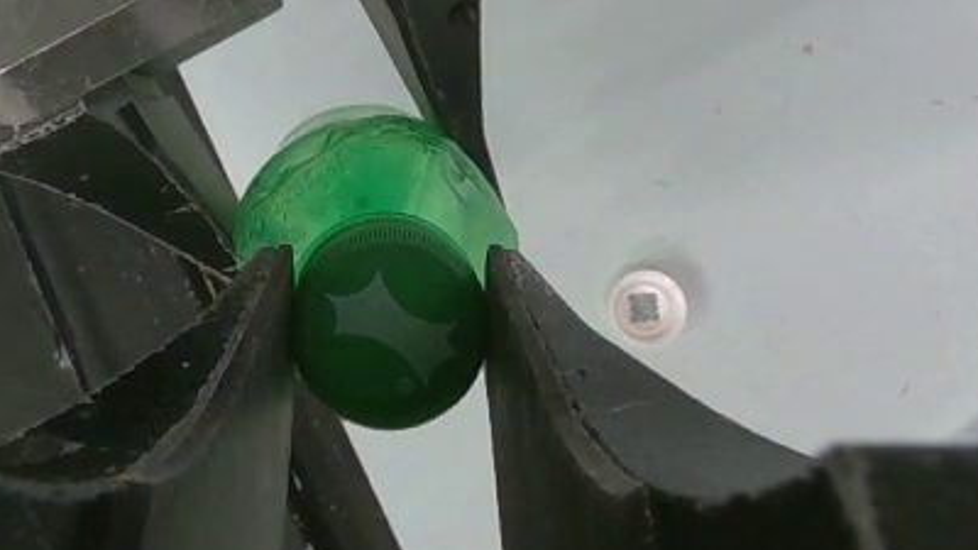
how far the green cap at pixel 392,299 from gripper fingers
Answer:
about 10 mm
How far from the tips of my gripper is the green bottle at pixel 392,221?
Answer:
about 10 mm
